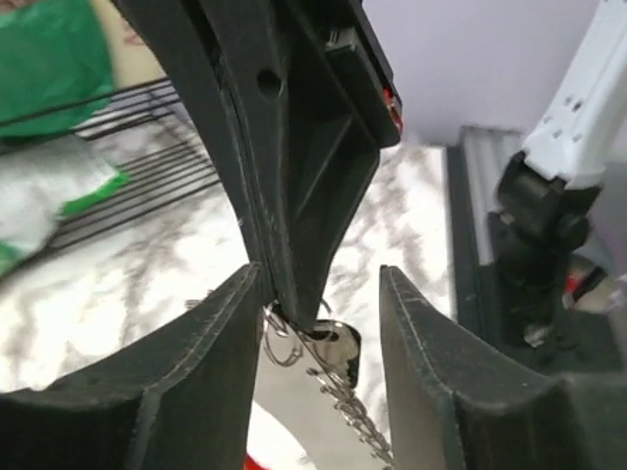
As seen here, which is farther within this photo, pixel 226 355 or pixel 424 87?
pixel 424 87

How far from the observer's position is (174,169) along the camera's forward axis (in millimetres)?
720

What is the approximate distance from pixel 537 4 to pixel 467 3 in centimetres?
9.1

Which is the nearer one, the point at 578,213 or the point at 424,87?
the point at 578,213

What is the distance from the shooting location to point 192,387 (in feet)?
0.264

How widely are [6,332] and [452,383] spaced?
547mm

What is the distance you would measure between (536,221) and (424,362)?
46.0 centimetres

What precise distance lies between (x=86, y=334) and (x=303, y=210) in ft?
1.340

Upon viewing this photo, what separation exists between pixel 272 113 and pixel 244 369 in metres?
0.086

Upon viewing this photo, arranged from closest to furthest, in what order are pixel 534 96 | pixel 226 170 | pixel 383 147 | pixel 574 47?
1. pixel 226 170
2. pixel 383 147
3. pixel 574 47
4. pixel 534 96

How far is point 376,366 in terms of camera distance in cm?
50.9

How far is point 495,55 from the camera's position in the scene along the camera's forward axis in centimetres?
74.1

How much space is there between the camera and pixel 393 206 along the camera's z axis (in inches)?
26.99

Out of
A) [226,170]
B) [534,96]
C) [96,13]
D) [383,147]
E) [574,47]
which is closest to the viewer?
[226,170]

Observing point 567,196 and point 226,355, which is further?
point 567,196

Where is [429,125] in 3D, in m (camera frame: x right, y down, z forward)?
(0.177, -0.167, 0.831)

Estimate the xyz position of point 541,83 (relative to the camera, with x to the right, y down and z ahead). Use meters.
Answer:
(0.325, -0.215, 0.757)

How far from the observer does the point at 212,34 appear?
0.175 metres

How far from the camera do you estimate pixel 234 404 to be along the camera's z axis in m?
0.110

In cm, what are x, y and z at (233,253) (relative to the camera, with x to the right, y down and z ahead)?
(-8.7, 2.0, 61.0)

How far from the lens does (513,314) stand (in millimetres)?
550

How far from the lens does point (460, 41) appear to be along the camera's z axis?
0.736 meters

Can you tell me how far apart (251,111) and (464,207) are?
556mm
